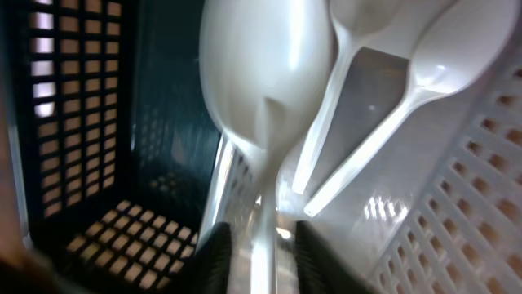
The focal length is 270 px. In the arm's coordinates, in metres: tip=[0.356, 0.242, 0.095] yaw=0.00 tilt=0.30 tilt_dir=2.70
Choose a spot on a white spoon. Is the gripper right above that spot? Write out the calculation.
White spoon: pixel (462, 42)
Where the gripper would land: (298, 153)
Offset right in the image ≈ 0.086 m
Offset up in the image ≈ 0.073 m
Image right, in the arm's axes = (cos(yaw), sin(yaw)) = (cos(0.00), sin(0.00)) = (1.000, 0.000)
Image up, in the arm's axes = (-sin(yaw), cos(yaw)) = (0.000, 1.000)
Move = offset right × image right + offset up × image up = 0.086 × (1.000, 0.000) + 0.073 × (0.000, 1.000) = (0.086, 0.073) m
Target = tip + move = (0.356, 0.242) + (0.086, 0.073) = (0.442, 0.315) m
Distance to move = √(0.086² + 0.073²) = 0.113 m
Lined up (within 0.02 m)? 0.113 ≥ 0.02, so no
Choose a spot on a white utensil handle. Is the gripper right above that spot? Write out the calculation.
White utensil handle: pixel (351, 167)
Where the gripper would land: (298, 153)
Offset right in the image ≈ 0.037 m
Offset up in the image ≈ -0.007 m
Image right, in the arm's axes = (cos(yaw), sin(yaw)) = (cos(0.00), sin(0.00)) = (1.000, 0.000)
Image up, in the arm's axes = (-sin(yaw), cos(yaw)) = (0.000, 1.000)
Move = offset right × image right + offset up × image up = 0.037 × (1.000, 0.000) + (-0.007) × (0.000, 1.000) = (0.037, -0.007) m
Target = tip + move = (0.356, 0.242) + (0.037, -0.007) = (0.393, 0.235) m
Distance to move = √(0.037² + (-0.007)²) = 0.038 m
Lined up (within 0.02 m)? 0.038 ≥ 0.02, so no
